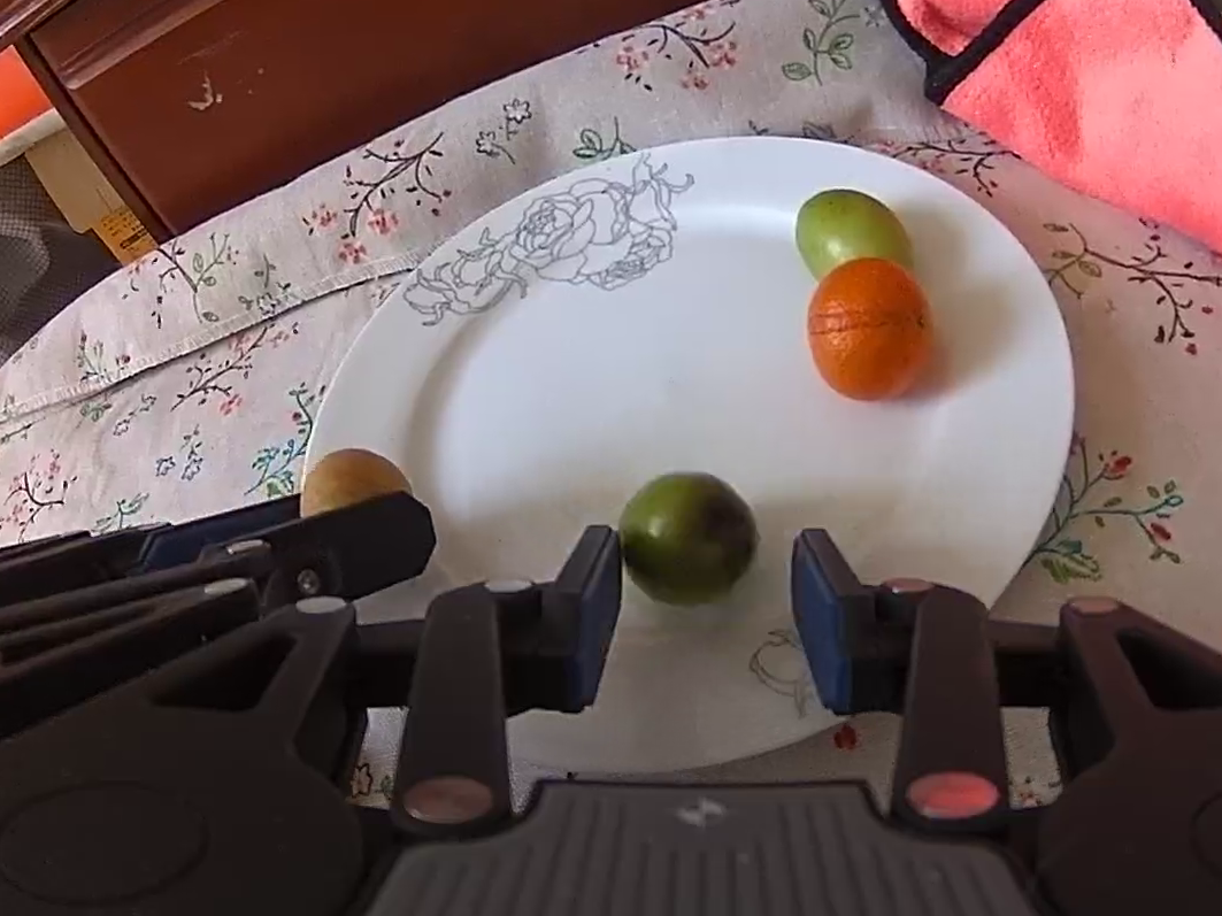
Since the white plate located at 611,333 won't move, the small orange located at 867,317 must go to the left in the image to meet it.
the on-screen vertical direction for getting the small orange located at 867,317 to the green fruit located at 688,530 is down
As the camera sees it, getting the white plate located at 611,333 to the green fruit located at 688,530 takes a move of 23 mm to the right, 35 mm down and 104 mm back.
